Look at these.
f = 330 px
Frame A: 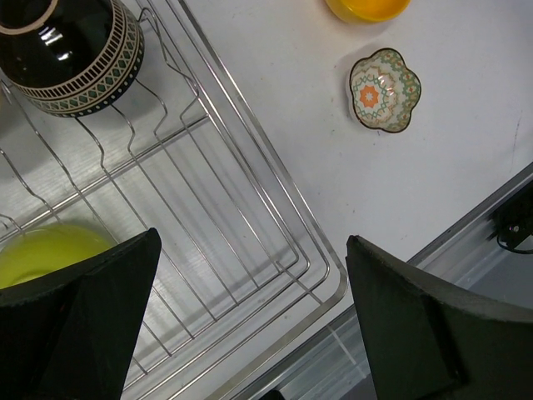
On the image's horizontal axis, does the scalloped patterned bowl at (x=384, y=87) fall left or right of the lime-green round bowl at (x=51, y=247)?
right
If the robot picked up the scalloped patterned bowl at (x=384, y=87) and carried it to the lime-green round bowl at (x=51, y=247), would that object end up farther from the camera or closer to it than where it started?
closer
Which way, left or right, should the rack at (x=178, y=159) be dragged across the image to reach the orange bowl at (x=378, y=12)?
right
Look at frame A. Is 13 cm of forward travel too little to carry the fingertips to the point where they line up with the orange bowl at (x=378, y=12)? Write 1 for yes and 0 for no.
1
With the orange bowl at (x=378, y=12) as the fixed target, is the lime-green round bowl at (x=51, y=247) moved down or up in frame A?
up
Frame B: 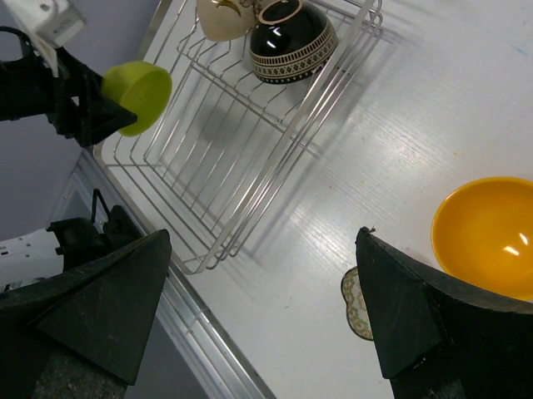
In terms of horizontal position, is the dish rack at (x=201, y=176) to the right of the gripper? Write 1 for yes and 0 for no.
0
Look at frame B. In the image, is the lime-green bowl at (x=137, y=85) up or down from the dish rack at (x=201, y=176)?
up
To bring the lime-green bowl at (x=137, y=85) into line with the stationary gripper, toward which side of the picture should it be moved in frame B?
right
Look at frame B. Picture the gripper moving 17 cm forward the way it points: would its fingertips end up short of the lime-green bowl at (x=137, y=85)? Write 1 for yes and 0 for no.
1
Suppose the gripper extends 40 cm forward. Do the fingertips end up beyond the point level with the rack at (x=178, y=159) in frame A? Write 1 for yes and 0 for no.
1
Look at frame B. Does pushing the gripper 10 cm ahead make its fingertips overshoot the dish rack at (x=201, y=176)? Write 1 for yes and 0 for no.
0
